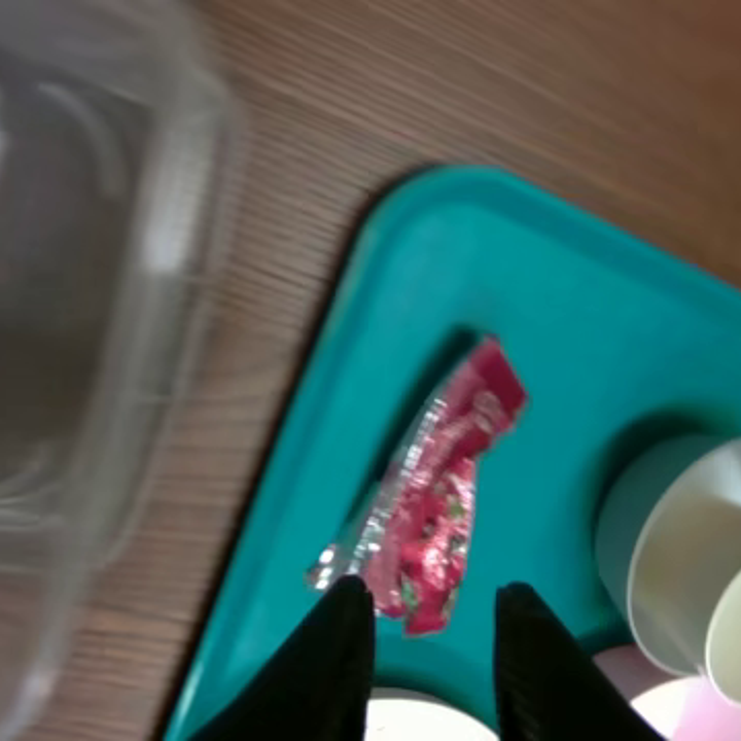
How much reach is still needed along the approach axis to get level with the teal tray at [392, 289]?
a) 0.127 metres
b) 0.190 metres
b)

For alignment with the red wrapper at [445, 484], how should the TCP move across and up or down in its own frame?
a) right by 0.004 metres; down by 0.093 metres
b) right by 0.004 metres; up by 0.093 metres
a)

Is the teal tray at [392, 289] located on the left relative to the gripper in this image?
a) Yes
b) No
a)

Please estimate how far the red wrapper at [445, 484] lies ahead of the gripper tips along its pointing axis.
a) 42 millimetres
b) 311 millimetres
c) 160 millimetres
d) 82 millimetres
c)

